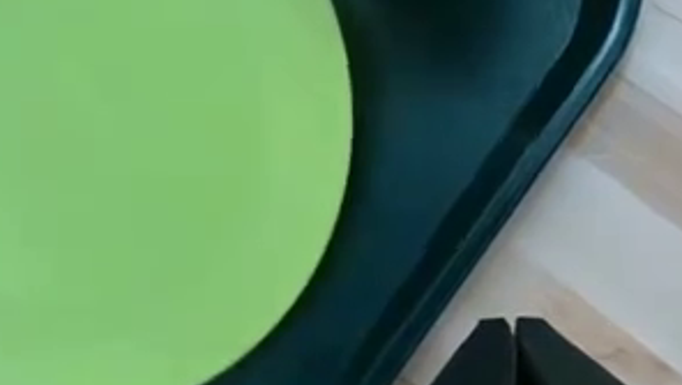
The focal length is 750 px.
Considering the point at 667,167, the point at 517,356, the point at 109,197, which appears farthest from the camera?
the point at 109,197

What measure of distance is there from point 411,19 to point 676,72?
107 millimetres

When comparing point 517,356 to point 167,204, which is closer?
point 517,356

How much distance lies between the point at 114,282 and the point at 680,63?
236mm

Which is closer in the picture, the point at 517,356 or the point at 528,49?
the point at 517,356

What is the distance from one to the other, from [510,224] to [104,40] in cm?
17.0

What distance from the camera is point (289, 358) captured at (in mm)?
310

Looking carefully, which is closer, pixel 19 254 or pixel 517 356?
pixel 517 356

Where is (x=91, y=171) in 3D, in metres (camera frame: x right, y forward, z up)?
(-0.095, 0.307, 0.008)

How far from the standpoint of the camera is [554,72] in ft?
0.953

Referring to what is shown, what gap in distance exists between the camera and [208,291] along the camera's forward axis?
0.297 metres

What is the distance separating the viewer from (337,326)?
0.306 meters

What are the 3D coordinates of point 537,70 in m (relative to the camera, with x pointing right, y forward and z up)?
(0.079, 0.294, 0.048)

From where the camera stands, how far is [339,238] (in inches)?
12.17

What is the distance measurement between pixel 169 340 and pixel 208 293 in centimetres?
2.4

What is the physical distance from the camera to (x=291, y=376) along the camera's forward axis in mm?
309

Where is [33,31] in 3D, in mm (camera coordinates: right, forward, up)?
(-115, 305, 61)

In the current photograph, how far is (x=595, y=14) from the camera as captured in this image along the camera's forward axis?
0.286 m

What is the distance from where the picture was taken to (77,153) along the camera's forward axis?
0.308 meters

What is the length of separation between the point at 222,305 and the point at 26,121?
105 millimetres

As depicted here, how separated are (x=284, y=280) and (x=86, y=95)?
0.343 feet

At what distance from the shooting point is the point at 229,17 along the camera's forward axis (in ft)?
0.948

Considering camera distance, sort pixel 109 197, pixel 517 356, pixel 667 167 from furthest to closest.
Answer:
pixel 109 197
pixel 667 167
pixel 517 356
